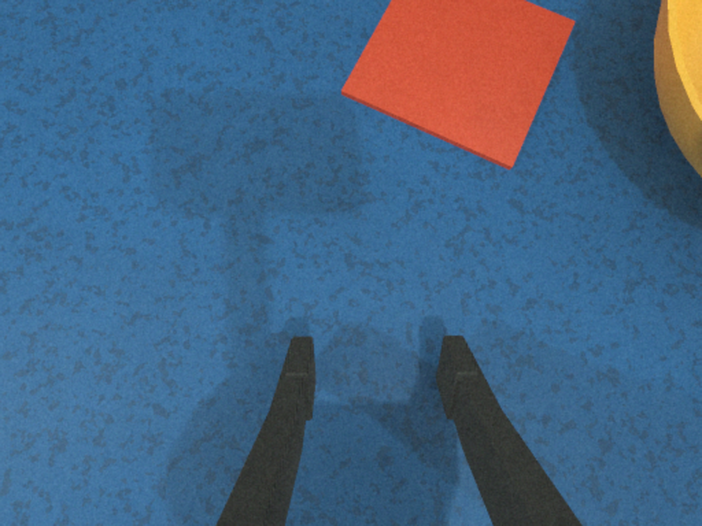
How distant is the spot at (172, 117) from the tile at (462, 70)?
Looks like 13.0 centimeters.

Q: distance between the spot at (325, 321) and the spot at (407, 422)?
Estimated: 4.9 centimeters.

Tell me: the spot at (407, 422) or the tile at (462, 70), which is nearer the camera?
Closer: the spot at (407, 422)

